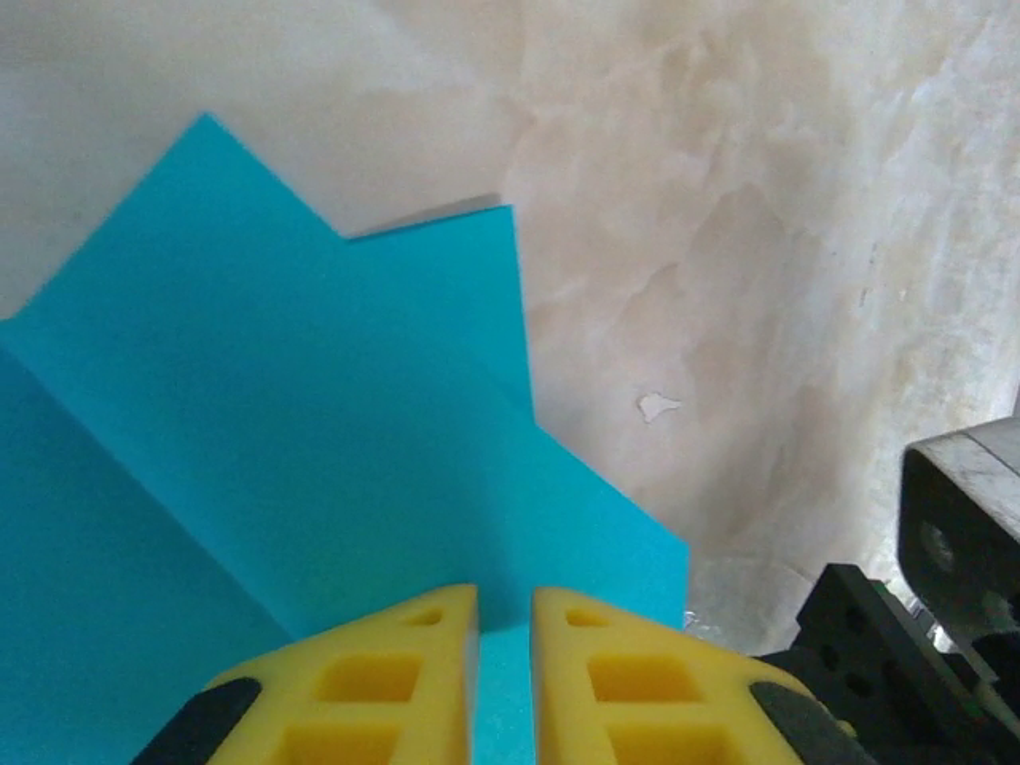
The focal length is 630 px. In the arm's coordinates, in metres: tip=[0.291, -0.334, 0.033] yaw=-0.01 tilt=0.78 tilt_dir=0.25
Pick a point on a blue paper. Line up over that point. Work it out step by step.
Blue paper: at (313, 394)
Where the gripper would land: (498, 612)
Offset right in the picture ~ -0.022 m
Offset up in the picture ~ 0.037 m
Picture right, in the arm's axes = (cos(yaw), sin(yaw)) = (cos(-0.01), sin(-0.01)) = (1.000, -0.010)
Picture up, in the arm's axes = (-sin(yaw), cos(yaw)) = (0.010, 1.000)
Move = offset right * picture right + offset up * picture up = -0.022 * (1.000, -0.010) + 0.037 * (0.010, 1.000) = (-0.022, 0.037) m
Goal = tip + move = (0.291, -0.334) + (-0.022, 0.037) = (0.269, -0.297) m
Distance to move = sqrt((-0.022)**2 + 0.037**2) = 0.043 m
Lined up already (within 0.02 m)? 0.043 >= 0.02, so no
